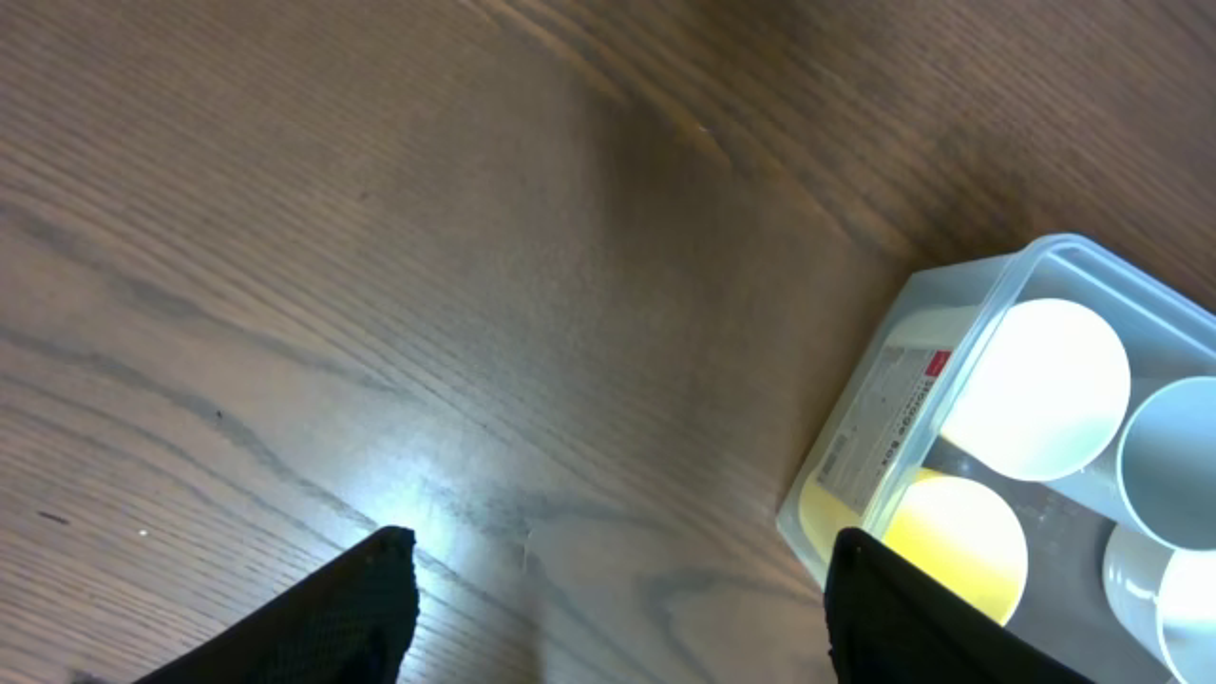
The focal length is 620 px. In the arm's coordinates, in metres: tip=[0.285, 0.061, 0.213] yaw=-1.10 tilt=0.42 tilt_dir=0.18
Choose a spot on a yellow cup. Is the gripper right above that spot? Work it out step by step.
Yellow cup: pixel (956, 532)
Spot straight below the gripper: (554, 385)
Error right in the picture ≈ 0.164 m
Error up in the picture ≈ -0.052 m
Picture right, in the arm's axes = (cos(yaw), sin(yaw)) = (cos(-1.10), sin(-1.10)) = (0.454, -0.891)
Picture up, in the arm's axes = (-sin(yaw), cos(yaw)) = (0.891, 0.454)
Move = error right × picture right + error up × picture up = 0.164 × (0.454, -0.891) + (-0.052) × (0.891, 0.454) = (0.028, -0.170) m
Target = tip + move = (0.285, 0.061) + (0.028, -0.170) = (0.313, -0.109) m
Length of the move = √(0.028² + (-0.170)²) = 0.172 m
Lined up (within 0.02 m)? 0.172 ≥ 0.02, so no
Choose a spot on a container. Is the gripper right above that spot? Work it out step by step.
Container: pixel (880, 439)
Spot straight below the gripper: (554, 385)
Error right in the picture ≈ 0.139 m
Error up in the picture ≈ -0.016 m
Picture right, in the arm's axes = (cos(yaw), sin(yaw)) = (cos(-1.10), sin(-1.10)) = (0.454, -0.891)
Picture up, in the arm's axes = (-sin(yaw), cos(yaw)) = (0.891, 0.454)
Move = error right × picture right + error up × picture up = 0.139 × (0.454, -0.891) + (-0.016) × (0.891, 0.454) = (0.049, -0.131) m
Target = tip + move = (0.285, 0.061) + (0.049, -0.131) = (0.334, -0.070) m
Length of the move = √(0.049² + (-0.131)²) = 0.140 m
Lined up (within 0.02 m)? 0.140 ≥ 0.02, so no
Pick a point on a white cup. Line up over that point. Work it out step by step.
White cup: pixel (1159, 580)
Spot straight below the gripper: (554, 385)
Error right in the picture ≈ 0.301 m
Error up in the picture ≈ -0.094 m
Picture right, in the arm's axes = (cos(yaw), sin(yaw)) = (cos(-1.10), sin(-1.10)) = (0.454, -0.891)
Picture up, in the arm's axes = (-sin(yaw), cos(yaw)) = (0.891, 0.454)
Move = error right × picture right + error up × picture up = 0.301 × (0.454, -0.891) + (-0.094) × (0.891, 0.454) = (0.053, -0.311) m
Target = tip + move = (0.285, 0.061) + (0.053, -0.311) = (0.338, -0.250) m
Length of the move = √(0.053² + (-0.311)²) = 0.315 m
Already lined up (within 0.02 m)? 0.315 ≥ 0.02, so no
